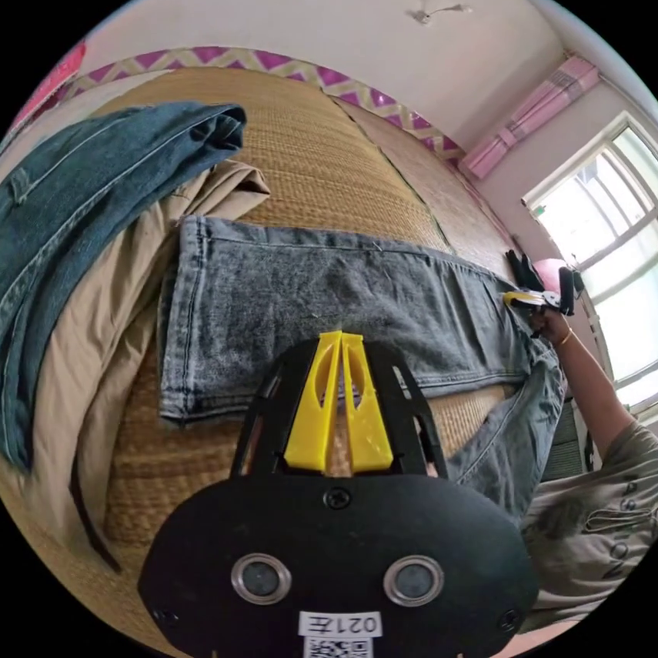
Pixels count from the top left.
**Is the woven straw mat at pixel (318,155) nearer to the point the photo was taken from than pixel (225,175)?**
No

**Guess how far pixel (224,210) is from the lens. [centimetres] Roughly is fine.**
Depth: 25 centimetres.

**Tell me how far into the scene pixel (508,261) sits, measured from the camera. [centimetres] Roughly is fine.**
98 centimetres from the camera.

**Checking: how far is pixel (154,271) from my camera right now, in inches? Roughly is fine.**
7 inches or so.

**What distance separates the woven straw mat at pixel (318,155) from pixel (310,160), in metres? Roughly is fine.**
Approximately 0.05 metres.

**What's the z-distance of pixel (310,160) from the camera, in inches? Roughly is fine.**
I'd say 17 inches.

